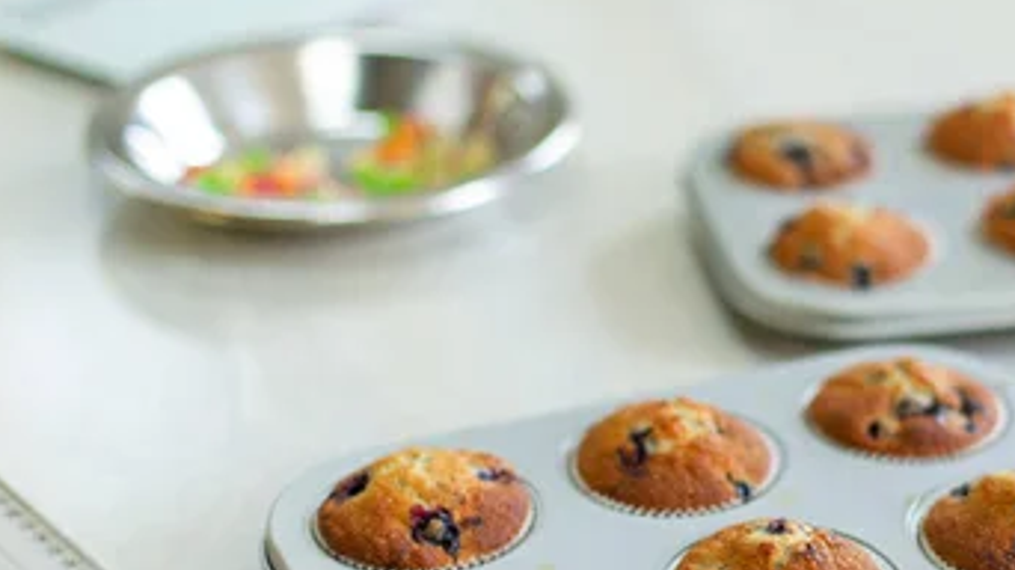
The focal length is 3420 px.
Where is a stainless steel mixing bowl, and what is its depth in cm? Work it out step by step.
Pixel: (327, 120)
Endpoints: (90, 138), (571, 108)
Size in pixels = √((571 − 90)² + (138 − 108)²) = 482 px
Actual size ≈ 20.3 cm
Depth = focal length × actual size ÷ size in pixels = 3420 × 20.3 ÷ 482 = 144.0 cm
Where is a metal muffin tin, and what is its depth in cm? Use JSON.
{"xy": [639, 568], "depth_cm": 105.4}
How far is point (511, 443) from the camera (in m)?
1.124
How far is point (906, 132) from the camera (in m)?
1.362
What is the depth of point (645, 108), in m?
1.464
